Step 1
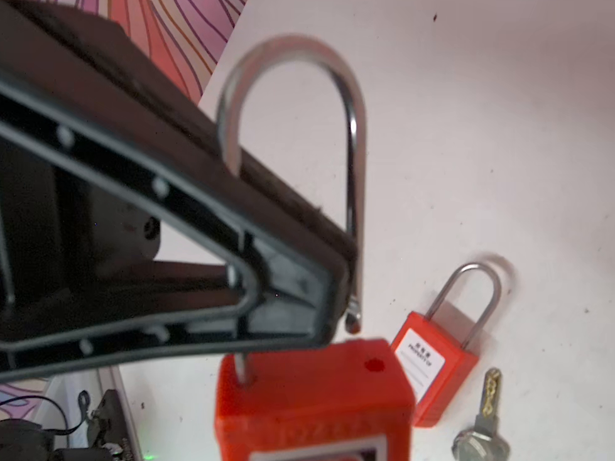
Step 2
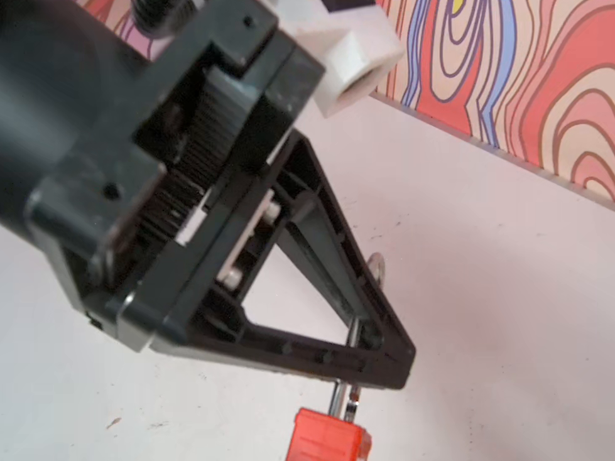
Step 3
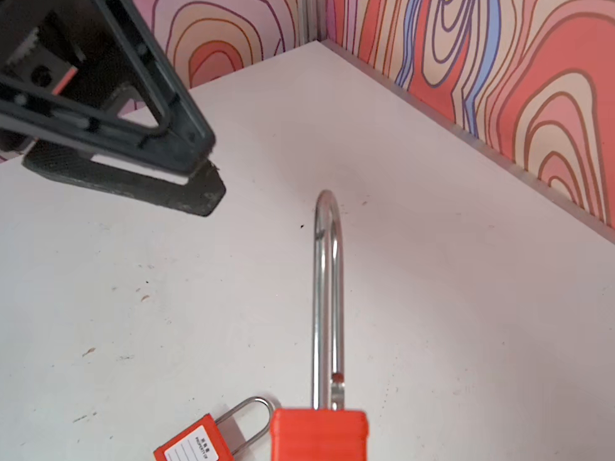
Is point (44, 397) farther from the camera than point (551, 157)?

No.

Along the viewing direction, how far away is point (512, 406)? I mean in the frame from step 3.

0.319 meters.

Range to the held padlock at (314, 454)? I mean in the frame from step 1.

I'd estimate 0.082 meters.

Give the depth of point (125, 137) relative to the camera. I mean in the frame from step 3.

Close to 0.127 meters.

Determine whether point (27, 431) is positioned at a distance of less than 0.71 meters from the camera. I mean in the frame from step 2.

Yes.

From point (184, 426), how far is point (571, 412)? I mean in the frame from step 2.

0.276 meters

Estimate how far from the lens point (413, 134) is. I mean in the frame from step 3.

Maybe 0.548 meters.

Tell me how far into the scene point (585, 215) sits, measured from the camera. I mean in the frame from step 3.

Maybe 0.464 meters.

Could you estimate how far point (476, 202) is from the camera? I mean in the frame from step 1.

Close to 0.249 meters.

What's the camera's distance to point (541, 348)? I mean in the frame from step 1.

Maybe 0.201 meters.

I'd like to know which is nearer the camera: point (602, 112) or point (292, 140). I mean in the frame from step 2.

Closer: point (292, 140)

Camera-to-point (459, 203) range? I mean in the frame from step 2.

About 0.450 meters from the camera.

